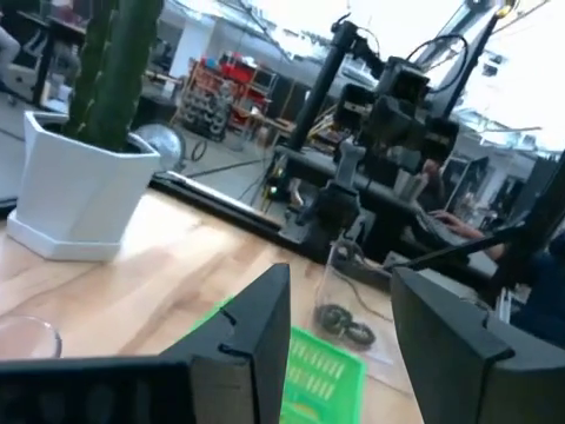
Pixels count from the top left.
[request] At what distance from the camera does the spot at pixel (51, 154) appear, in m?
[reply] 0.403 metres
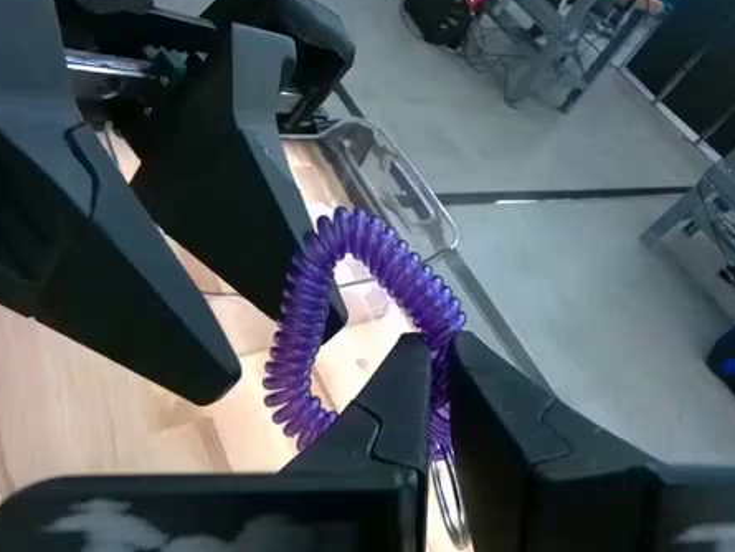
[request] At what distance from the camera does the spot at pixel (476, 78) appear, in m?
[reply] 3.441 metres
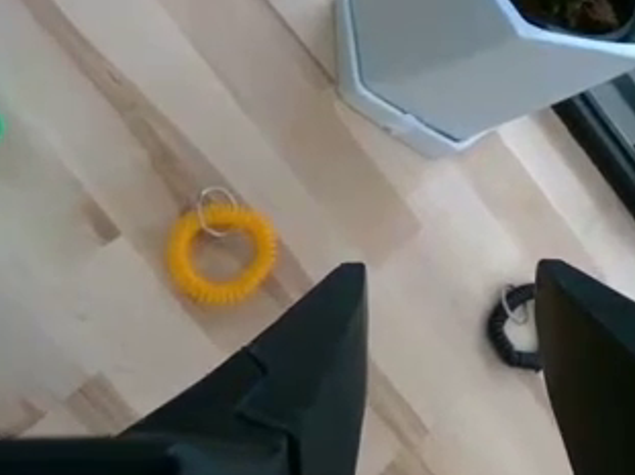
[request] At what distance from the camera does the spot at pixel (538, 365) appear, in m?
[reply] 0.383 metres
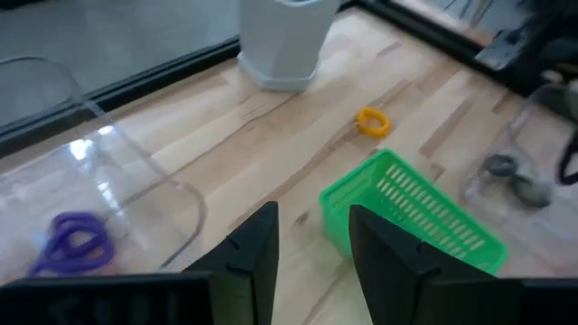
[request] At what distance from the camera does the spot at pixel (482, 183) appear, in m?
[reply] 0.390 metres
